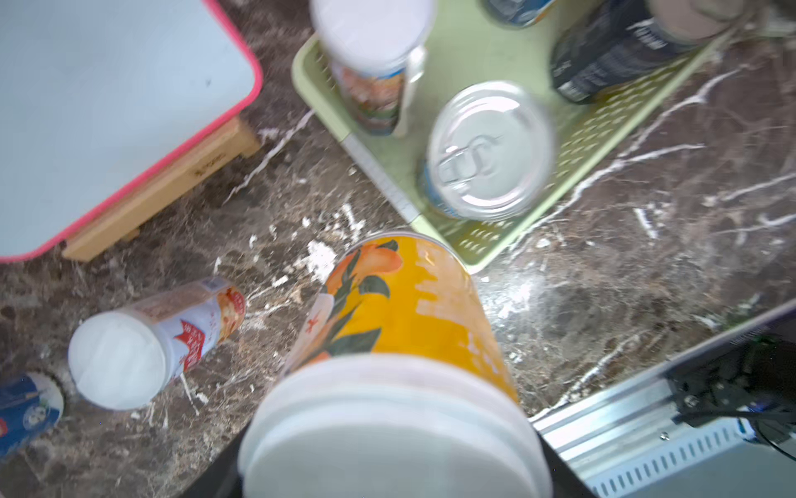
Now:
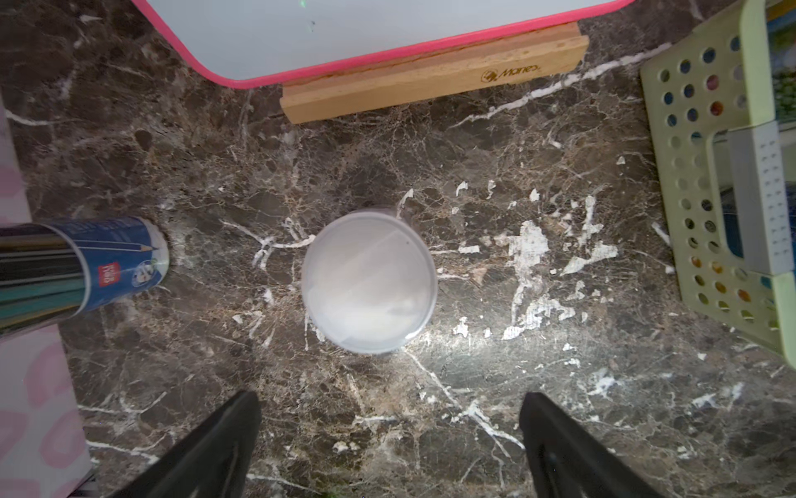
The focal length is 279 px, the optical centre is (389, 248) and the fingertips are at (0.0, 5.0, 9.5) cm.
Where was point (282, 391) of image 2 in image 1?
[195, 457]
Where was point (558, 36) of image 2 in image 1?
[223, 133]
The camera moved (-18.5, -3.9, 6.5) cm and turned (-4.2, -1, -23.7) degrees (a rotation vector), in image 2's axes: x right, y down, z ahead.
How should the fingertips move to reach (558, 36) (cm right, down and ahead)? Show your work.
Match in image 1: (223, 133)
Lens distortion: small
Corrected for the turn = (223, 133) rotated by (4.2, 1, 23.7) degrees = (289, 51)
Parallax in x = 289 - 558 = -269 px
Pixels from centre = 289 - 389 = -100 px
Depth = (focal length * move right - pixels from centre * move ahead) / parallax = (279 * (-18.5) - (-100) * 6.5) / (-269) = (-5161.5 - (-650)) / (-269) = -4511.5 / (-269) = 16.8 cm
Right of the camera ~ 10.2 cm
Down from the camera ~ -12.0 cm
Offset = (right, down, depth) - fingertips = (10.2, -12.0, 16.8) - (0.0, 5.0, 9.5) = (10.2, -17.0, 7.3) cm
Would the fingertips close on that exact spot? no
